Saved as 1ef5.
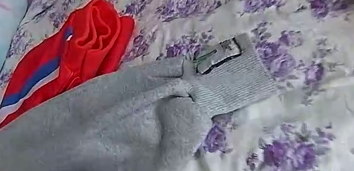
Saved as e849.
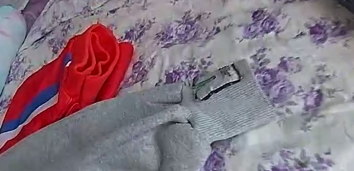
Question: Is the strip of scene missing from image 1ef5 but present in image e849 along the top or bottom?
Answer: Top

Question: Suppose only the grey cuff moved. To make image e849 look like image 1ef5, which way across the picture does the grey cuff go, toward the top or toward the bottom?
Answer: Toward the top

